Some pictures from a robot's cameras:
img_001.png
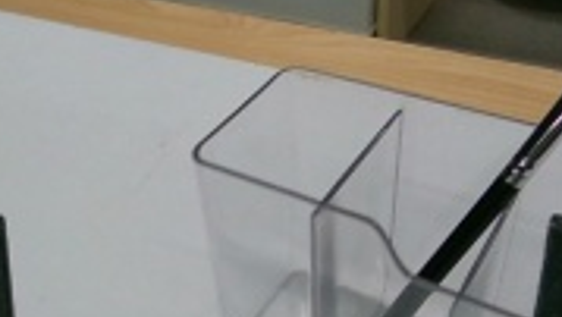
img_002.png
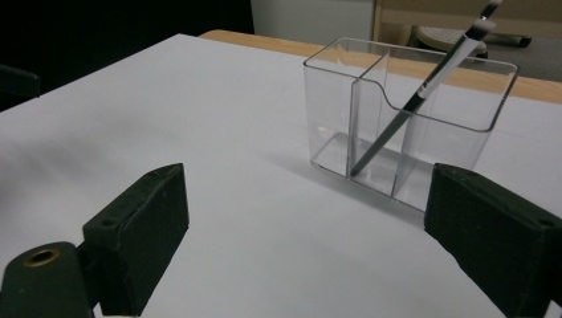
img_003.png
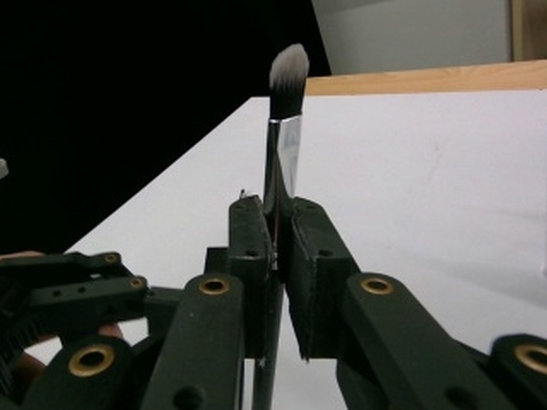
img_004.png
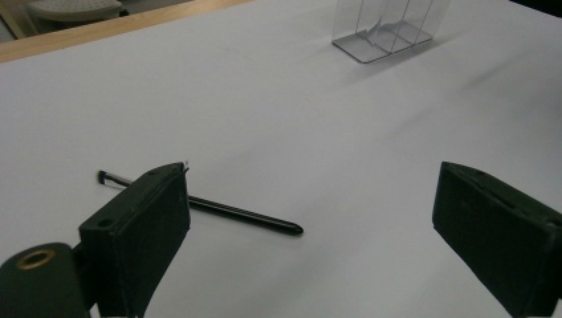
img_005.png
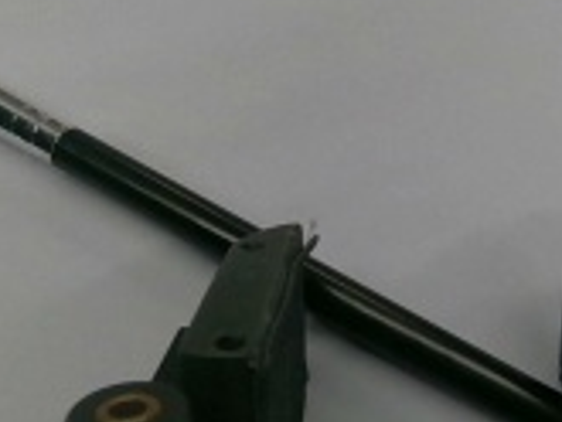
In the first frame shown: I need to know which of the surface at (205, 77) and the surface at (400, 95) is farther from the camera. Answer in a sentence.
The surface at (205, 77) is farther.

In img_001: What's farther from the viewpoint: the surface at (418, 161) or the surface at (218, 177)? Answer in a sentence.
The surface at (418, 161) is farther.

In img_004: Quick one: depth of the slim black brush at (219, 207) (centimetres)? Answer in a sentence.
I'd estimate 19.3cm.

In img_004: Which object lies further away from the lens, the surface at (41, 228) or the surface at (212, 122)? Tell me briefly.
The surface at (212, 122).

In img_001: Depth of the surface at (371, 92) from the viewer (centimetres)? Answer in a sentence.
The depth is 23.3cm.

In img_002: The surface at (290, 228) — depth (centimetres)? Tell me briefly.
About 22.8cm.

